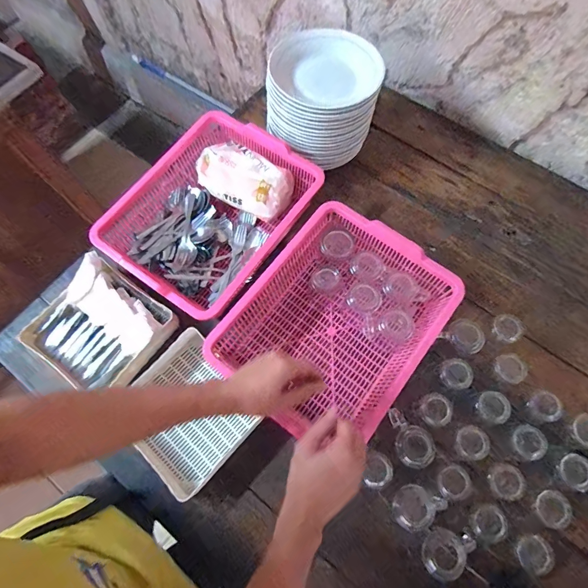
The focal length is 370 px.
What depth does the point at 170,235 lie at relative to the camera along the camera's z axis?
770 millimetres

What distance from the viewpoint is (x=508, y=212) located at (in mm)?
848

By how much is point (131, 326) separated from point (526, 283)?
2.577ft

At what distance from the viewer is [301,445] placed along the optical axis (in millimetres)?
484

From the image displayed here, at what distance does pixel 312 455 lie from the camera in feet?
1.52

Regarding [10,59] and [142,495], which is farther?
[10,59]

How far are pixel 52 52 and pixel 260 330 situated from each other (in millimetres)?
2171

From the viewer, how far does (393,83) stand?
101.7 centimetres

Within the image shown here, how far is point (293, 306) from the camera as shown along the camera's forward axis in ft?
2.47

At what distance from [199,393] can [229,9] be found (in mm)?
1278

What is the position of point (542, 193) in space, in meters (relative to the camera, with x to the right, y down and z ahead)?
(0.601, -0.245, 0.896)

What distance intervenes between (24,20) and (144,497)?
2667 mm

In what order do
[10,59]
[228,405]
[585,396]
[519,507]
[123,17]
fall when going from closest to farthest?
[228,405] < [519,507] < [585,396] < [10,59] < [123,17]

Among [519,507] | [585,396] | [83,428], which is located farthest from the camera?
[585,396]

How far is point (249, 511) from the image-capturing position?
0.64 metres

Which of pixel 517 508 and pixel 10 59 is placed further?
pixel 10 59

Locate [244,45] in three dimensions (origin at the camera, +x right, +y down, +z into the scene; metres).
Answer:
(-0.171, -0.865, 1.287)

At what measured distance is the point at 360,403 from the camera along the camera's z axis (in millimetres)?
688

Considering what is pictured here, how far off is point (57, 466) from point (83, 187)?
5.967 feet

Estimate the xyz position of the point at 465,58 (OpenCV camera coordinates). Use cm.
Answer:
(39.2, -53.8, 84.4)

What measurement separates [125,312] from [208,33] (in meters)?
1.21

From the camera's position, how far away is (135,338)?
0.69 meters

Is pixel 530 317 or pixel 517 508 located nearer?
pixel 517 508
